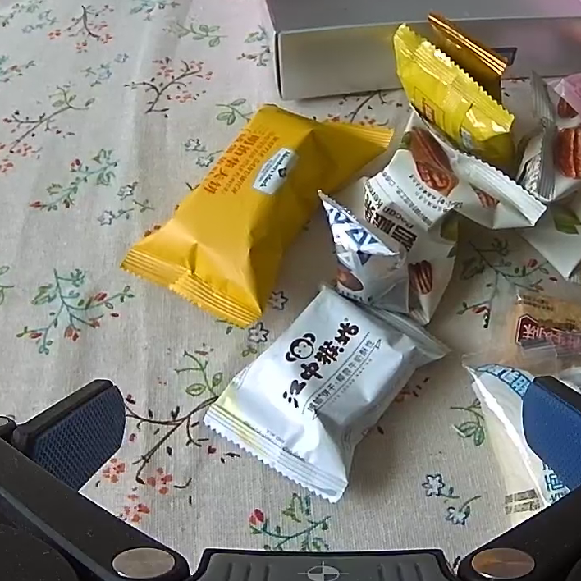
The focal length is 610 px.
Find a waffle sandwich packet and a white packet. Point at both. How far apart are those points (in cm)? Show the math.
Waffle sandwich packet: at (221, 245), depth: about 24.5 cm
White packet: at (299, 409), depth: about 21.9 cm
Difference across the image: about 6.8 cm
Depth difference = 24.5 - 21.9 = 2.6 cm
Straight-line distance = sqrt(difference across the image^2 + depth difference^2) = sqrt(6.8^2 + 2.6^2) = 7.3 cm
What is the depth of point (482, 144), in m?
0.242
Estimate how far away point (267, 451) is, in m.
0.218
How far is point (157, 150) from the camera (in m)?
0.324
